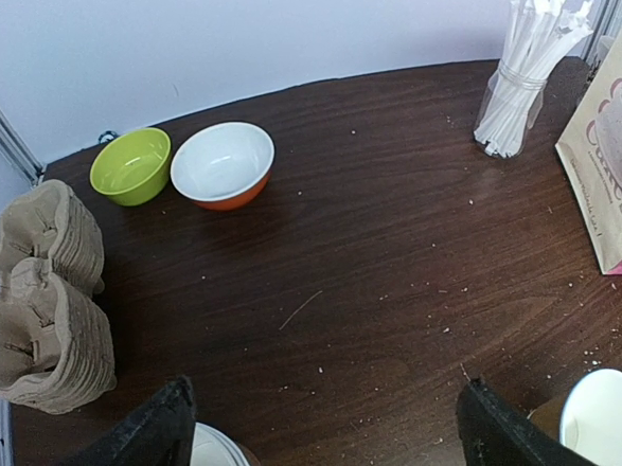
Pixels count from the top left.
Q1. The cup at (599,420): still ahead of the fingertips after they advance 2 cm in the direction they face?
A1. Yes.

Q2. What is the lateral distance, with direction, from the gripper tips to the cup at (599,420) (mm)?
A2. Right 206 mm.

